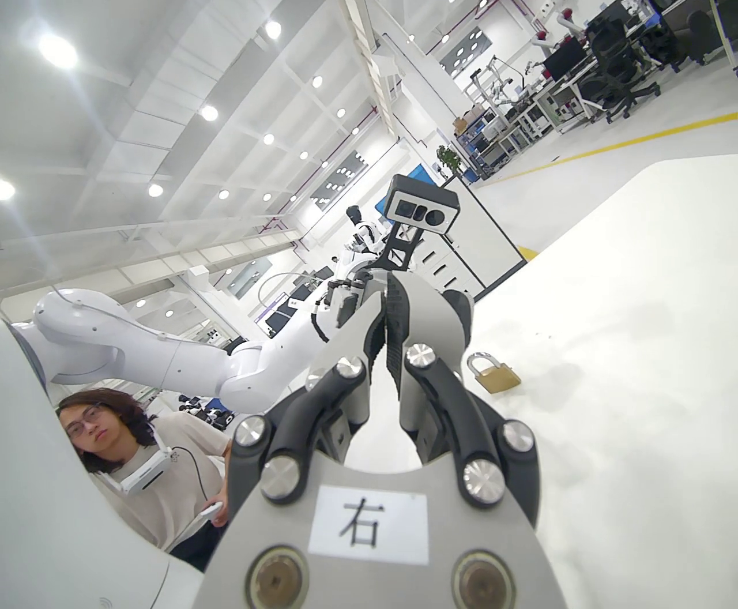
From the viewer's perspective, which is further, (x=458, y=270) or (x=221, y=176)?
(x=221, y=176)

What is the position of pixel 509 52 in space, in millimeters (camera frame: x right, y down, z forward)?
(3020, -5020, 5241)

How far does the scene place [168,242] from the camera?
459.1 centimetres

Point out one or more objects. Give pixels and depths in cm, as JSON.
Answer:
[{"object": "brass lock", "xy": [492, 372], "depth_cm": 33.9}]

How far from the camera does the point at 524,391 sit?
31.4 cm

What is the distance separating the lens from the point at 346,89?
4.816m

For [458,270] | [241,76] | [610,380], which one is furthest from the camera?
[241,76]

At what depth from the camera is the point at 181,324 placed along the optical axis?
18.331ft

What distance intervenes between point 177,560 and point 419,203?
0.506 metres

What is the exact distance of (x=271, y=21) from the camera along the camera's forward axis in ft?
9.119

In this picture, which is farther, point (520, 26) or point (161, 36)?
point (520, 26)

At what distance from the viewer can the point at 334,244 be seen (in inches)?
238.07

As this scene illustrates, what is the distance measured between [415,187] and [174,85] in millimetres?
3736

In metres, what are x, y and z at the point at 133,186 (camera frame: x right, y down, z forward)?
(-2.904, -1.393, 3.316)

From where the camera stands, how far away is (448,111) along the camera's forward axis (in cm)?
475.2

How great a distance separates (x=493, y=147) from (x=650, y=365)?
6.413 m

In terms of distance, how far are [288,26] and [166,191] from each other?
2.630 metres

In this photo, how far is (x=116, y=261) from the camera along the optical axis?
401.4cm
